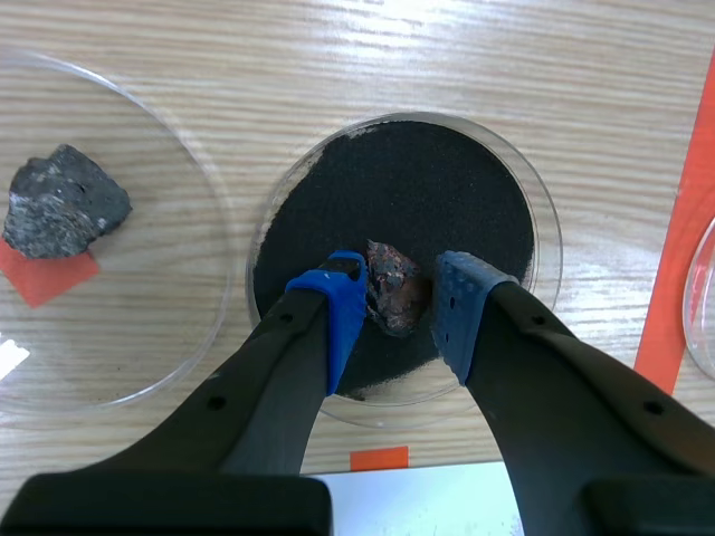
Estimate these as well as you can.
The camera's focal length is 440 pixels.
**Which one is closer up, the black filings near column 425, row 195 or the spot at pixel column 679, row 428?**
The spot at pixel column 679, row 428.

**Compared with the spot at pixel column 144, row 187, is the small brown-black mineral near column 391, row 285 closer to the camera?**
No.

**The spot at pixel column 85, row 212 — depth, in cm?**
9.5 cm.

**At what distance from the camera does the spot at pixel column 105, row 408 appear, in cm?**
12.8 cm.

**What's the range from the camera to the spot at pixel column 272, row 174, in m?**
0.120 m.

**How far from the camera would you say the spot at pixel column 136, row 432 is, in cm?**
13.1 cm.

